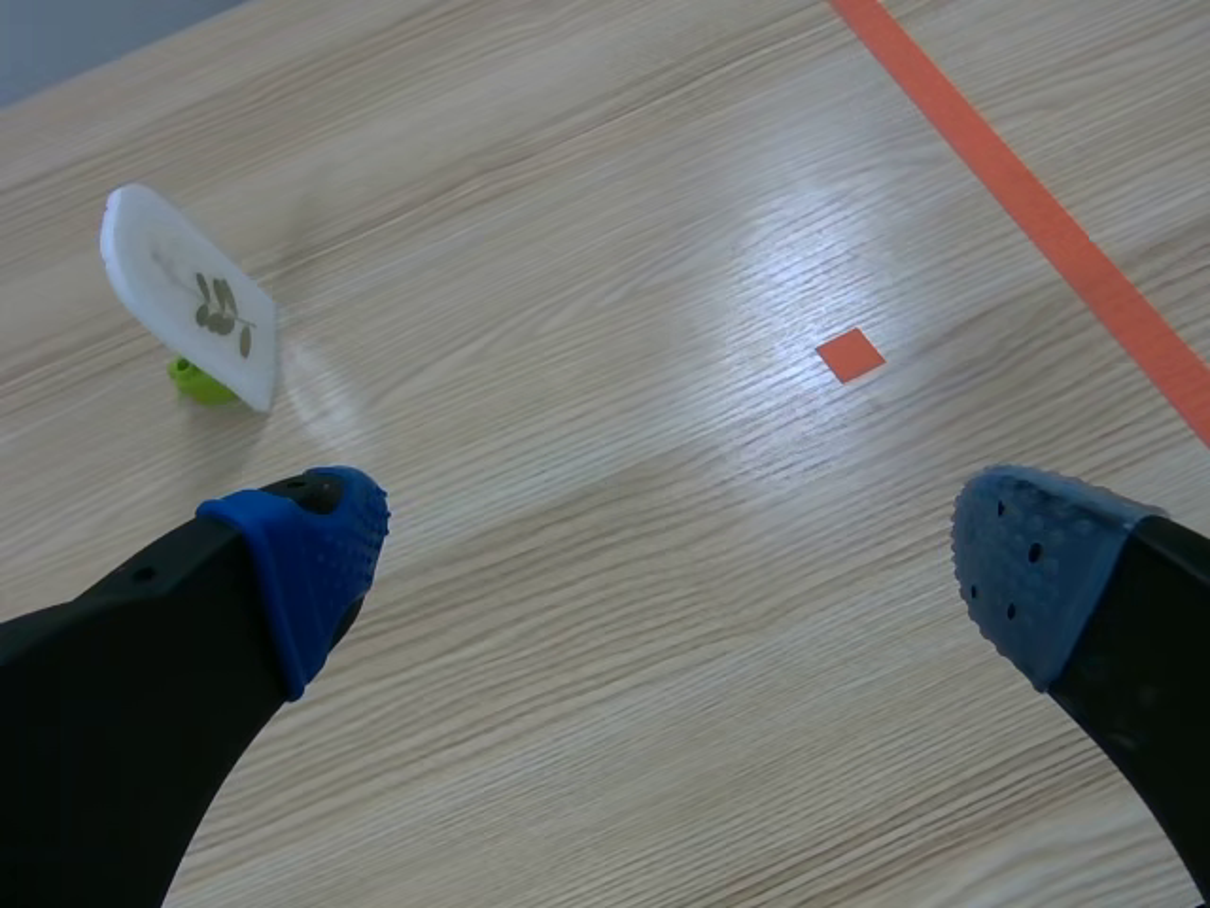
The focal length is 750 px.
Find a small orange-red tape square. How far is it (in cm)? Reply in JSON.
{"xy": [851, 354], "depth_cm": 30.5}
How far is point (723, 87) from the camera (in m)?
0.365
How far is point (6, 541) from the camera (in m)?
0.348
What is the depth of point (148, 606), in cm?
7.0
